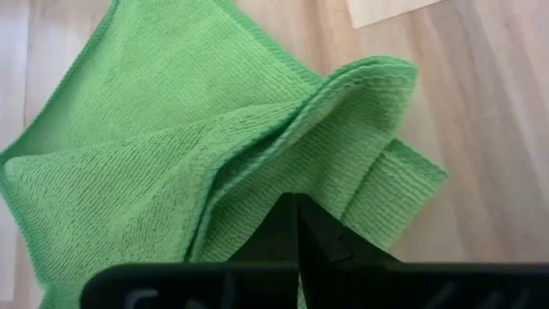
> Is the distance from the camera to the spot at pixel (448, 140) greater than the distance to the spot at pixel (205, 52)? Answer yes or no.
no
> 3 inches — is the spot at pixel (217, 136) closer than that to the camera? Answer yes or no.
no
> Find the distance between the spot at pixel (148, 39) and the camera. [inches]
6
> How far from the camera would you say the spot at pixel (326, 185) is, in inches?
4
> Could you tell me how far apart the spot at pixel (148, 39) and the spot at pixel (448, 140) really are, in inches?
6
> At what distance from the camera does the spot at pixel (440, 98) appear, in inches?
4
